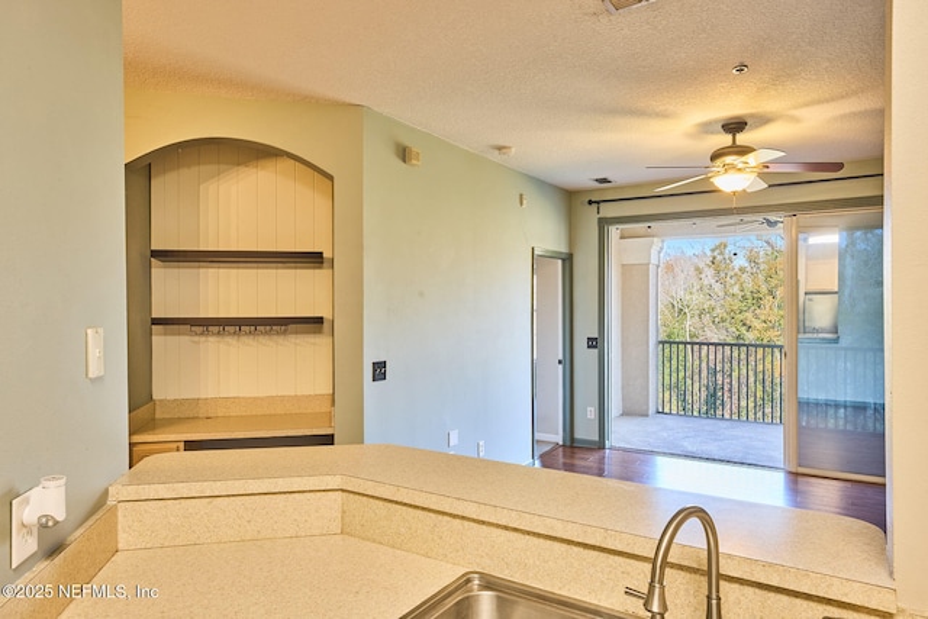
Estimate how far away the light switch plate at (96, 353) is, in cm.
134.2
